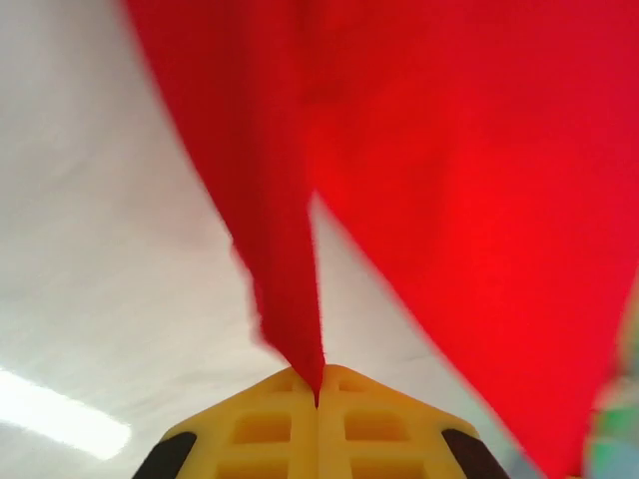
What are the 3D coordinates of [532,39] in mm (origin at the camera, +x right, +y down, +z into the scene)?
(132, -121, 233)

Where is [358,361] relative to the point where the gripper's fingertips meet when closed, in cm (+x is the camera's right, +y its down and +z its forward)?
(4.1, 7.8, 27.4)

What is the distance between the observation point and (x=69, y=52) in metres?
0.18

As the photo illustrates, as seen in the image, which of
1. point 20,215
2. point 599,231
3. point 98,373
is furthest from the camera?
point 599,231

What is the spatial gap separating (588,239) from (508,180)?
7.7 cm

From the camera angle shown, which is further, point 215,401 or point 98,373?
point 215,401

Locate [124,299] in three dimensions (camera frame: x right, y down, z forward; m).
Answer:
(-0.109, 0.034, 0.224)

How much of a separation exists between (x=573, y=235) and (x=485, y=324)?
0.287 ft

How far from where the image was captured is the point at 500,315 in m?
0.28

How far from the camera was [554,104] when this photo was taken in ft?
0.81

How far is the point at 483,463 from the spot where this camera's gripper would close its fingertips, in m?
0.04

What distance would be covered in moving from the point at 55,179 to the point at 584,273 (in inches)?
13.32

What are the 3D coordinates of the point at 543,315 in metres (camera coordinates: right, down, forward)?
(0.168, 0.055, 0.285)

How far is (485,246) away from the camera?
0.27m

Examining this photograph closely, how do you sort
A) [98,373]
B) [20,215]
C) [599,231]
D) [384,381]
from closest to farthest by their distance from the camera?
[20,215] → [98,373] → [599,231] → [384,381]

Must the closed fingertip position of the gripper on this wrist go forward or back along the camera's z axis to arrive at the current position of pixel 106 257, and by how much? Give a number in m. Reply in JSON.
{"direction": "forward", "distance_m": 0.120}

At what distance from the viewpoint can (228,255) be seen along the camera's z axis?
0.841 ft

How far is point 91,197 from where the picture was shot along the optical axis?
0.20 meters

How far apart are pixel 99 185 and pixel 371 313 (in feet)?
0.81

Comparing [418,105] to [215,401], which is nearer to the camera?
[418,105]

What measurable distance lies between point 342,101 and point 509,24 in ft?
0.35

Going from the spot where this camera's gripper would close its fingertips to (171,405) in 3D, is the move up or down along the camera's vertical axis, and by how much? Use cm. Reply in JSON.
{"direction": "down", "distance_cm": 7.5}

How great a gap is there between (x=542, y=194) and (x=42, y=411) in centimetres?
33.3

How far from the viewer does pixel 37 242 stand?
0.19 meters

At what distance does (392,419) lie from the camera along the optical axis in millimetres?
70

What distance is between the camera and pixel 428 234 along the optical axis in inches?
10.38

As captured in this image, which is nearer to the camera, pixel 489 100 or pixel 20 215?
pixel 20 215
